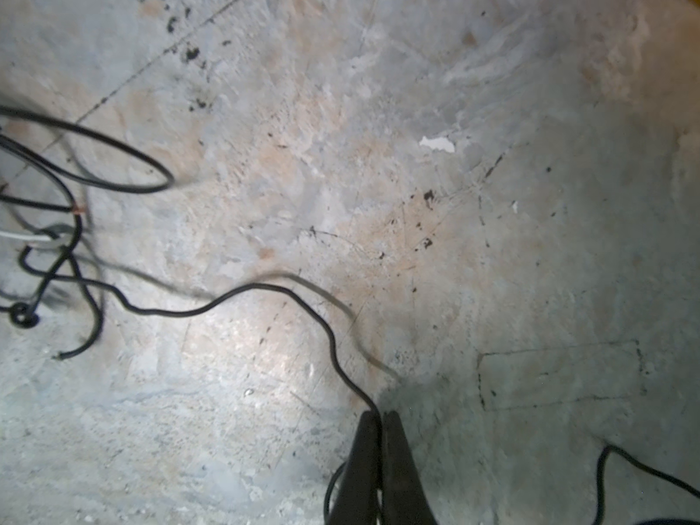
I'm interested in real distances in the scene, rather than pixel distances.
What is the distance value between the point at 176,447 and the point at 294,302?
0.208 feet

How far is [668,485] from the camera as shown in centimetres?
9.1

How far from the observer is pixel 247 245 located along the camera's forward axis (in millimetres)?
103

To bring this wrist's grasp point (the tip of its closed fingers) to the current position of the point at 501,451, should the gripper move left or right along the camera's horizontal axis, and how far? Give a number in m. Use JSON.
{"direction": "right", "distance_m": 0.043}

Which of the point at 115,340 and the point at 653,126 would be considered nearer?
the point at 653,126

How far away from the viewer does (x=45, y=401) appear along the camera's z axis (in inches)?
4.49

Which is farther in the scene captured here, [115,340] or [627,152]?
[115,340]

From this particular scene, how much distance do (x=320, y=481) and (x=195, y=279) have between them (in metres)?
0.08

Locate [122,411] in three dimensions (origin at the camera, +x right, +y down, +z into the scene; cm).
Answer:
(-7.8, 4.8, 11.1)

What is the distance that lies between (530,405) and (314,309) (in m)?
0.08

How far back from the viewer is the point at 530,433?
9.5 centimetres

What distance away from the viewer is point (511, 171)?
0.09 m

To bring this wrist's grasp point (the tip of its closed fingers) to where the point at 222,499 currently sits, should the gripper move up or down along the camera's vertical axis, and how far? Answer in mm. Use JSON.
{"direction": "down", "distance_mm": 28}

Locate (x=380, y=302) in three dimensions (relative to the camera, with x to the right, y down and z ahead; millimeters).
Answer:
(11, 12, 99)

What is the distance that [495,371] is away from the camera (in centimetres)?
9.6

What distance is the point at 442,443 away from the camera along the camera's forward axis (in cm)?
9.9

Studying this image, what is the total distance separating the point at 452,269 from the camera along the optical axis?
0.314ft

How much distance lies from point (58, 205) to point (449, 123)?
13.4cm

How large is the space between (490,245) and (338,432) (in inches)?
3.10

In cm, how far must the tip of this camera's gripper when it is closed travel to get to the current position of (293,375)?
3.2

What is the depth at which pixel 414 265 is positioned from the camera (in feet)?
0.32

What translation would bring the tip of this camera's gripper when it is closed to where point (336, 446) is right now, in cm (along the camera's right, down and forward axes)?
(-1.3, 1.0, 0.9)

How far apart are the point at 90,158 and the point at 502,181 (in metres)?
0.14

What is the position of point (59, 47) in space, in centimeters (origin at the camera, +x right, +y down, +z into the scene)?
(-9.5, -6.6, 10.7)
